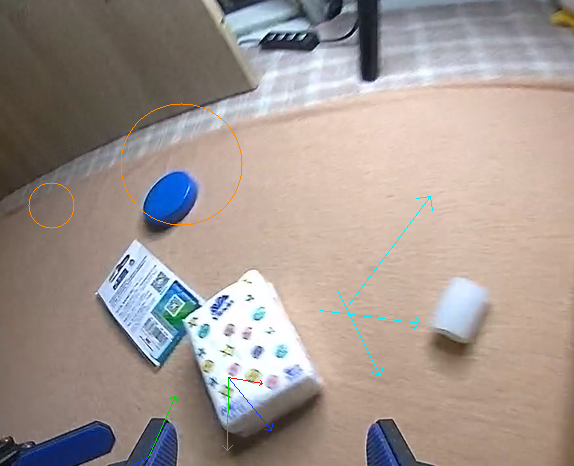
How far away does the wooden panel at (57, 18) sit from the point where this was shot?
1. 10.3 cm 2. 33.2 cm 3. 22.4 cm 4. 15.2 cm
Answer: 2
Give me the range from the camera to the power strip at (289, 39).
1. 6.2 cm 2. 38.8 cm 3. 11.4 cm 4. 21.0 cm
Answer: 2
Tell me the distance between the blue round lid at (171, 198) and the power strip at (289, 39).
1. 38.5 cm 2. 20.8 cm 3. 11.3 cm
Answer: 2
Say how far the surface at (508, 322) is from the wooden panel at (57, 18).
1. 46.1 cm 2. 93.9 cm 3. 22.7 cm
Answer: 1
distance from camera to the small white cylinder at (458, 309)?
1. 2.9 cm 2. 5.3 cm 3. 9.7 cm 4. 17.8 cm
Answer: 4
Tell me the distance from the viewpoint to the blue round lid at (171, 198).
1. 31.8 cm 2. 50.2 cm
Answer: 1
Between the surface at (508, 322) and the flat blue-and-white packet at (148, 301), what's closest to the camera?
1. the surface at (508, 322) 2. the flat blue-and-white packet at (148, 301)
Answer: 1
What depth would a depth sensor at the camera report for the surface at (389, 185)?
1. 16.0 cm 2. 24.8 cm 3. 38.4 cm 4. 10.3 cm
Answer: 2
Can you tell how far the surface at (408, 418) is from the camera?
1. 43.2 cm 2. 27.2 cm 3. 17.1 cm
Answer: 3
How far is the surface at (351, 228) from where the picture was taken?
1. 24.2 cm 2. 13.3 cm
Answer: 1
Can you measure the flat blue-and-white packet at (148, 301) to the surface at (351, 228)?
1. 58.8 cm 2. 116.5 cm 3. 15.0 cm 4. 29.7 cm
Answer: 3
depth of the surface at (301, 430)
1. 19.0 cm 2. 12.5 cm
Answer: 1
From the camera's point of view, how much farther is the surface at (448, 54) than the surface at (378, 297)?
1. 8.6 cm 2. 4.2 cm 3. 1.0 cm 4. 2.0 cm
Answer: 1
